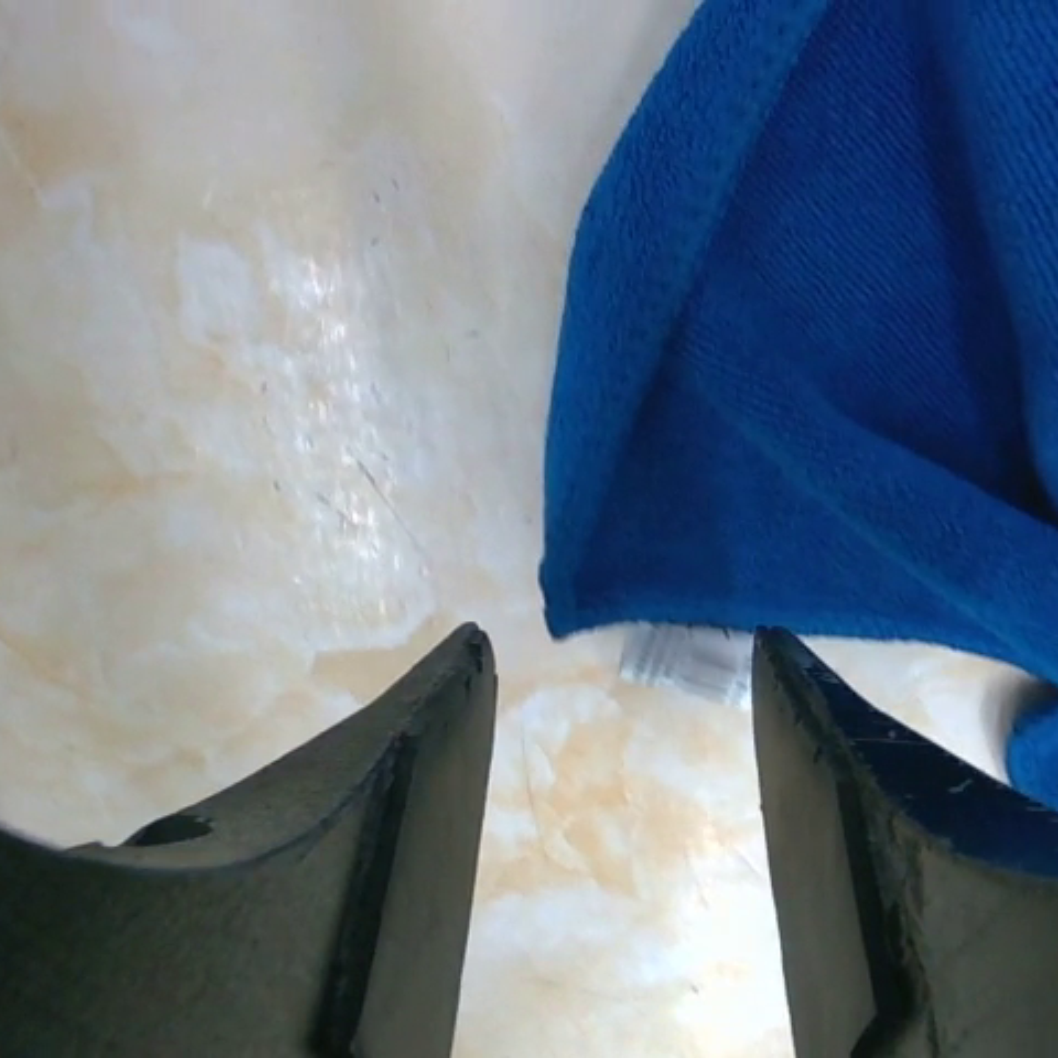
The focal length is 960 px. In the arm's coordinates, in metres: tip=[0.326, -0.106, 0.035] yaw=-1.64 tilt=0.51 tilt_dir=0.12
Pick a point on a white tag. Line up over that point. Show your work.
White tag: at (693, 660)
Where the gripper would land: (634, 599)
Gap right in the picture ≈ 0.011 m
Gap up in the picture ≈ -0.012 m
Picture right, in the arm's axes = (cos(yaw), sin(yaw)) = (cos(-1.64), sin(-1.64)) = (-0.069, -0.998)
Picture up, in the arm's axes = (-sin(yaw), cos(yaw)) = (0.998, -0.069)
Move = gap right · picture right + gap up · picture up = 0.011 · (-0.069, -0.998) + (-0.012) · (0.998, -0.069) = (-0.013, -0.010) m
New position = tip + move = (0.326, -0.106) + (-0.013, -0.010) = (0.313, -0.116) m
Length of the move = √((-0.013)² + (-0.010)²) = 0.016 m
Lined up before moving (within 0.02 m)? 0.016 < 0.02, so yes
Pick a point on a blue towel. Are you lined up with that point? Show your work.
Blue towel: at (1050, 373)
Where the gripper would land: (634, 599)
Gap right in the picture ≈ 0.060 m
Gap up in the picture ≈ 0.044 m
Picture right, in the arm's axes = (cos(yaw), sin(yaw)) = (cos(-1.64), sin(-1.64)) = (-0.069, -0.998)
Picture up, in the arm's axes = (-sin(yaw), cos(yaw)) = (0.998, -0.069)
Move = gap right · picture right + gap up · picture up = 0.060 · (-0.069, -0.998) + 0.044 · (0.998, -0.069) = (0.040, -0.063) m
New position = tip + move = (0.326, -0.106) + (0.040, -0.063) = (0.366, -0.169) m
Length of the move = √(0.040² + (-0.063)²) = 0.075 m
Lined up (within 0.02 m)? 0.075 ≥ 0.02, so no
